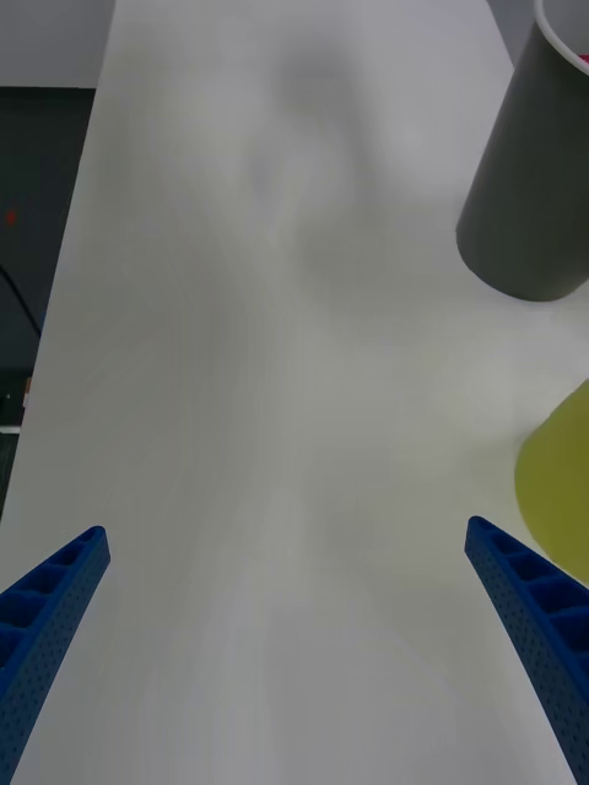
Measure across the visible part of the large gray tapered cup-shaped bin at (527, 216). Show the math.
Real span ≈ 22.7 cm
Opposite edges: (522, 53), (522, 298)
Apparent span = 298 - 53 = 245 px
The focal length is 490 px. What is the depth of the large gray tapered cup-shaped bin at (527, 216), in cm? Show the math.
Depth = focal length * real span / apparent span = 490 * 22.7 / 245 = 45.4 cm
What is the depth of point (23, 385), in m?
1.023
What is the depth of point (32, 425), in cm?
41.8
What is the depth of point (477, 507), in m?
0.422
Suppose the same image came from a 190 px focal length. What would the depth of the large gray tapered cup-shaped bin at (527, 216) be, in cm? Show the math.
Depth = focal length * real span / apparent span = 190 * 22.7 / 245 = 17.6 cm
